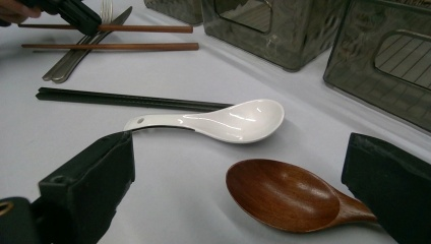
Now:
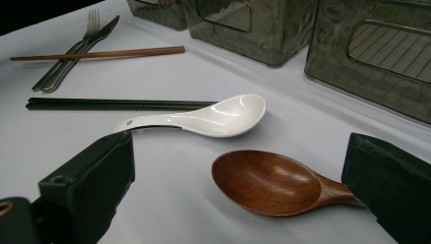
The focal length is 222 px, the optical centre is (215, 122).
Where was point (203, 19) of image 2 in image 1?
[220, 17]
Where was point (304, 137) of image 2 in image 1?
[321, 148]
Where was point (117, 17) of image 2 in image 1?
[130, 8]
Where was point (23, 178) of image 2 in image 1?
[32, 171]
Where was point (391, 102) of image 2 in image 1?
[416, 117]
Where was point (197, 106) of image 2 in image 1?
[211, 107]
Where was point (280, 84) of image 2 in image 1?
[296, 90]
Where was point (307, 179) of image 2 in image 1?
[325, 194]
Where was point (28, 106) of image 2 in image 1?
[38, 96]
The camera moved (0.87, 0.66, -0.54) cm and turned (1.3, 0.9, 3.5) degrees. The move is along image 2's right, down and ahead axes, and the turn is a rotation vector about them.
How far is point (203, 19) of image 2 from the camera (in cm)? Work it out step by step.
Match in image 1: (220, 17)
Lens distortion: small
With the camera's turn undone = (220, 17) rotated by (-1.3, -0.9, -3.5) degrees = (210, 23)
Parallax in x = 210 − 203 = 7 px, too small to triangulate
Depth by eye ≈ 26.8 cm
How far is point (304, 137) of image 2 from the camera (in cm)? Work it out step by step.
Match in image 1: (321, 148)
Lens distortion: small
With the camera's turn undone = (321, 148) rotated by (-1.3, -0.9, -3.5) degrees = (319, 147)
Parallax in x = 319 − 304 = 15 px
Pixels from centre = 319 − 215 = 104 px
Depth = (focal length × move right − pixels from centre × move ahead) / parallax = (222 × 0.87 − 104 × (-0.54)) / 15 = (193.14 − (-56.16)) / 15 = 249.3 / 15 = 16.6 cm
